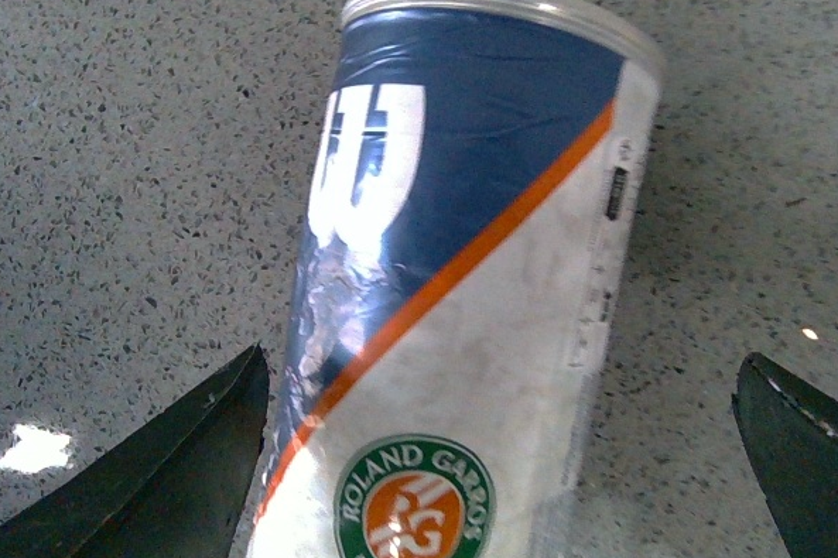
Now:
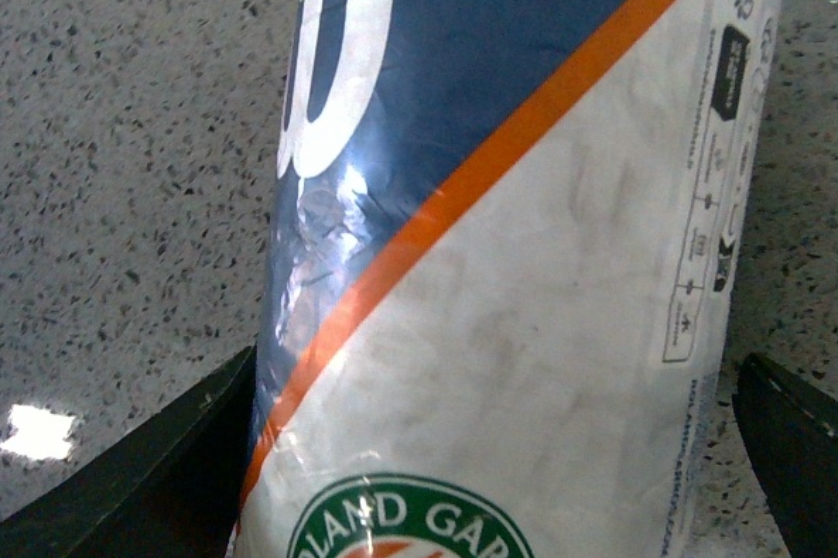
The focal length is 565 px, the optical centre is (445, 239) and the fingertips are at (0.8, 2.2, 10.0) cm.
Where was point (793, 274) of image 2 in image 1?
[659, 294]
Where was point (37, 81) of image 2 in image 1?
[74, 147]
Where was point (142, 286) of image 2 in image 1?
[158, 309]
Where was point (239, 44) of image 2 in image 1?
[235, 119]
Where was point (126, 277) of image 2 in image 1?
[146, 302]
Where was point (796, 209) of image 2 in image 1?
[661, 245]
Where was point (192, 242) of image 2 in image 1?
[199, 274]
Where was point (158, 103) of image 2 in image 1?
[171, 165]
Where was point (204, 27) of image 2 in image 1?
[207, 105]
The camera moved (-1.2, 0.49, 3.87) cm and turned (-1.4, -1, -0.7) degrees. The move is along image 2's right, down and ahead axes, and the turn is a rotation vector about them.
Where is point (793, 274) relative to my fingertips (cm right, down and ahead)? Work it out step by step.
In image 1: (659, 294)
Lens distortion: small
With the camera's turn undone = (659, 294) rotated by (1.4, 1, 0.7) degrees = (669, 283)
Disparity in x = 669 − 793 = -124 px
Pixels from centre = 669 − 445 = 224 px
Depth = (focal length × move right − pixels from centre × move ahead) / disparity = (565 × (-1.2) − 224 × 3.87) / (-124) = (-678 − 866.88) / (-124) = -1544.88 / (-124) = 12.5 cm
Right of the camera = (x − centre x) × depth / focal length = (793 − 445) × 12.5 / 565 = 7.7 cm
Down from the camera = (y − centre y) × depth / focal length = (274 − 239) × 12.5 / 565 = 0.8 cm
Offset = (right, down, depth) − fingertips = (7.7, 0.8, 12.5) − (0.8, 2.2, 10.0) = (6.9, -1.4, 2.5) cm
Between the fingers? no
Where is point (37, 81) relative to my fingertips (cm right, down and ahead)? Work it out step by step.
In image 1: (74, 147)
Lens distortion: small
With the camera's turn undone = (74, 147) rotated by (1.4, 1, 0.7) degrees = (88, 129)
Disparity in x = 88 − 37 = 51 px
Pixels from centre = 88 − 445 = -357 px
Depth = (focal length × move right − pixels from centre × move ahead) / disparity = (565 × (-1.2) − (-357) × 3.87) / 51 = (-678 − (-1381.59)) / 51 = 703.59 / 51 = 13.8 cm
Right of the camera = (x − centre x) × depth / focal length = (37 − 445) × 13.8 / 565 = -10.0 cm
Down from the camera = (y − centre y) × depth / focal length = (81 − 239) × 13.8 / 565 = -3.9 cm
Offset = (right, down, depth) − fingertips = (-10.0, -3.9, 13.8) − (0.8, 2.2, 10.0) = (-10.8, -6.1, 3.8) cm
Between the fingers? no
